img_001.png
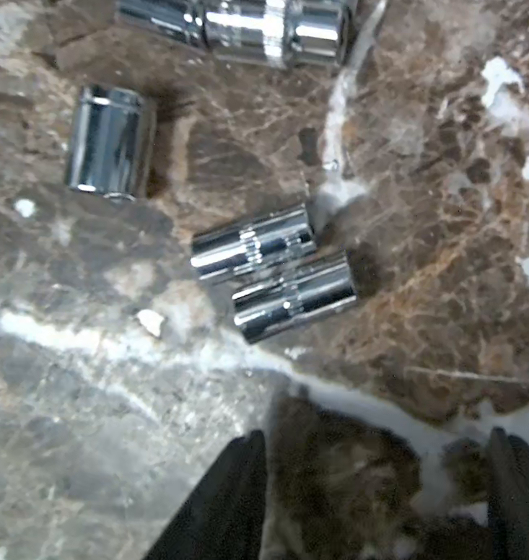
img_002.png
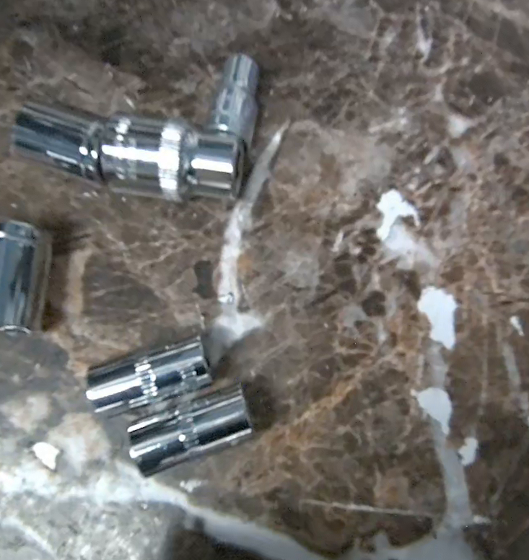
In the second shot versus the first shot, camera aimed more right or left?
Right.
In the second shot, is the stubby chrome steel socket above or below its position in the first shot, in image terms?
Below.
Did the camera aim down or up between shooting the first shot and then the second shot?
Up.
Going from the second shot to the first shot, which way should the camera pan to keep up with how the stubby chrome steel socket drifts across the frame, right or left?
Right.
